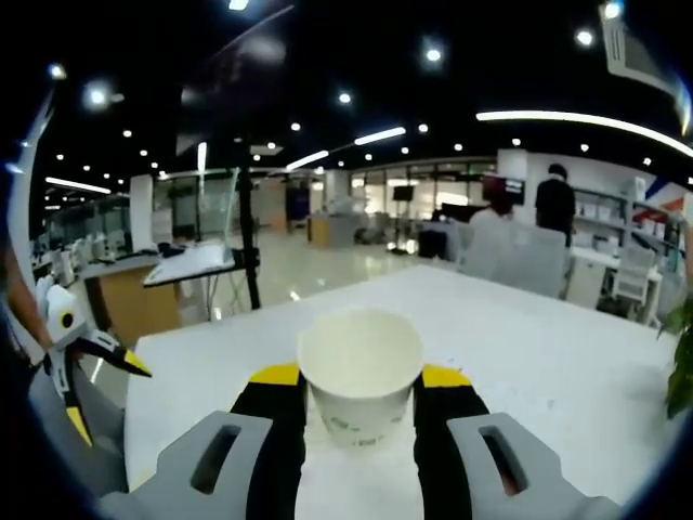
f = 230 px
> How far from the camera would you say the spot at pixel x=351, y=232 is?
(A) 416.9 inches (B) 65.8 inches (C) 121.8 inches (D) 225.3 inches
D
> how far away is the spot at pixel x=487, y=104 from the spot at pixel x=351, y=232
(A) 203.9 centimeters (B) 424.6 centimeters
B
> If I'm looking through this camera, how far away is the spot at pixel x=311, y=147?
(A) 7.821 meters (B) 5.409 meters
B
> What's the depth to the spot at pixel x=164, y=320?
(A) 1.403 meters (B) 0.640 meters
A
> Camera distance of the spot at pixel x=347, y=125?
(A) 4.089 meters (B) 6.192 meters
A
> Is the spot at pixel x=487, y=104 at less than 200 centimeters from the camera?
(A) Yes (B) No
B
